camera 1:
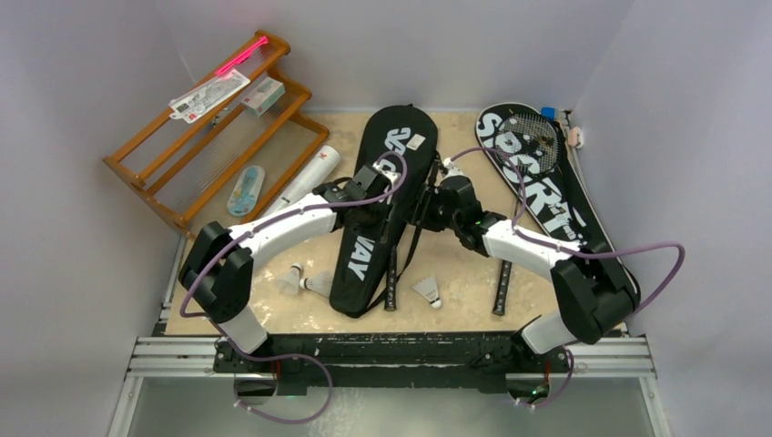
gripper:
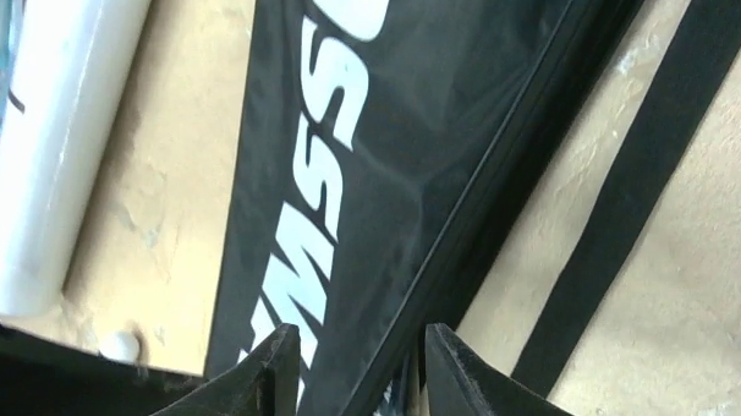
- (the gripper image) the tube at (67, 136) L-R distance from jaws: 20cm left
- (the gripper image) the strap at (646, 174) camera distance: 18cm
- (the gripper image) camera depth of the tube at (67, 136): 36cm
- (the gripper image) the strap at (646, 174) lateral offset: 10cm right
